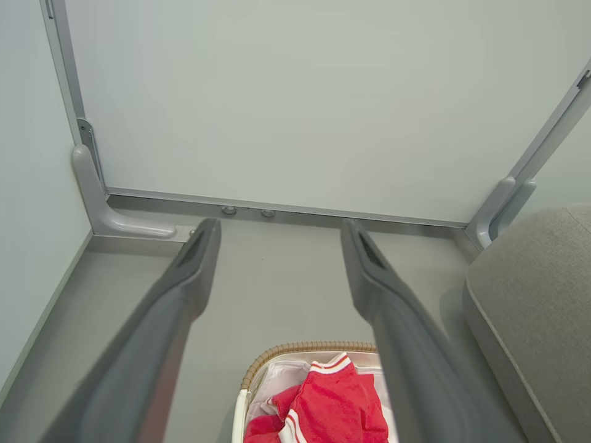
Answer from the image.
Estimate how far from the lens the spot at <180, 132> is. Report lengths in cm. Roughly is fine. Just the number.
57

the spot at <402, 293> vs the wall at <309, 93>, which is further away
wall at <309, 93>

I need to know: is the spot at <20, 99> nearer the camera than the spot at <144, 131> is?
yes

